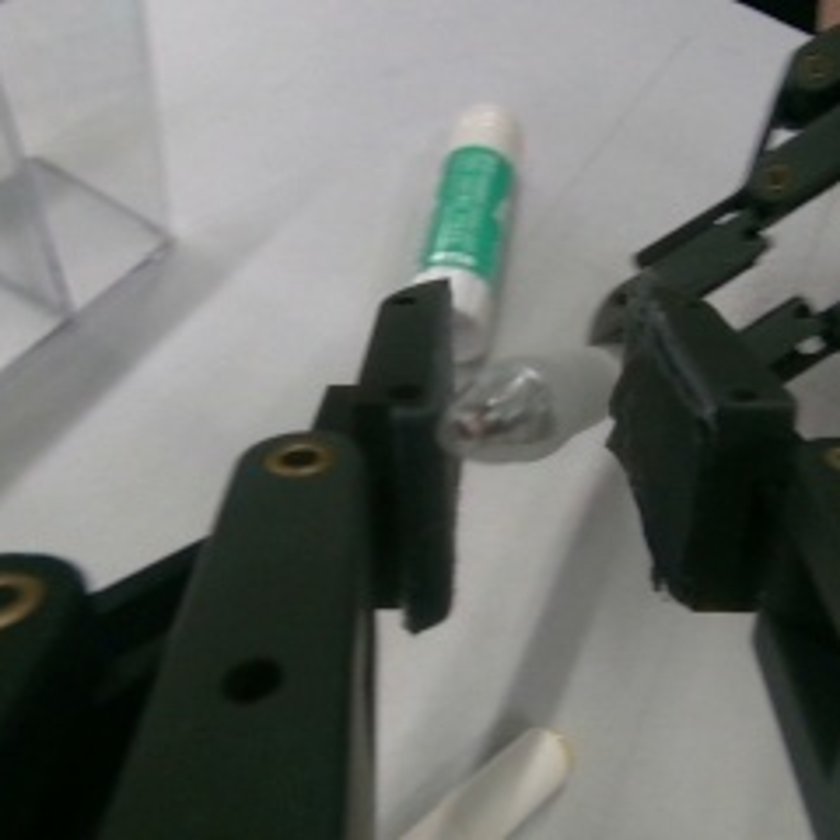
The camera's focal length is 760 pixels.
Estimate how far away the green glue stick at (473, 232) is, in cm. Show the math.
Actual span ≈ 2.2 cm
Edges: (433, 224), (505, 240)
Span in pixels = √((505 - 433)² + (240 - 224)²) = 74 px
Depth = focal length · actual span / span in pixels = 760 · 2.2 / 74 = 22.6 cm
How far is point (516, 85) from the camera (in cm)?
31.4
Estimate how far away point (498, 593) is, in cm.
18.6
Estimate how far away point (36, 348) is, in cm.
19.5
